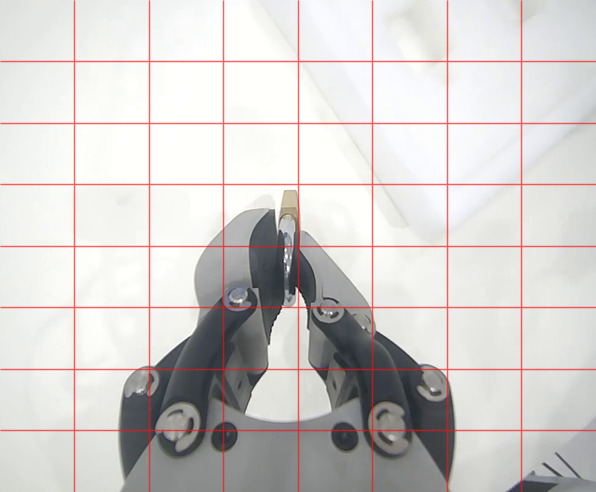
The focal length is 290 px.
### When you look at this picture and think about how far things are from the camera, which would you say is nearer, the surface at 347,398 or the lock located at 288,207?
The closer one is the surface at 347,398.

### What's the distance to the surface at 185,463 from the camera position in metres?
About 0.055 metres.

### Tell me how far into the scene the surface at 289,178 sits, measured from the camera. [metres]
0.199 metres, roughly.

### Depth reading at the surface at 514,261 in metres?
0.247 metres or so.

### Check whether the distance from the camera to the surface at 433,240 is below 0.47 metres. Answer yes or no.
Yes.

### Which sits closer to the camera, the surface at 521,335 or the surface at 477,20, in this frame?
The surface at 477,20, it seems.

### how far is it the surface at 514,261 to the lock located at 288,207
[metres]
0.224 metres

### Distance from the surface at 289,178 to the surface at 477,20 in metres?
About 0.177 metres, straight-line.

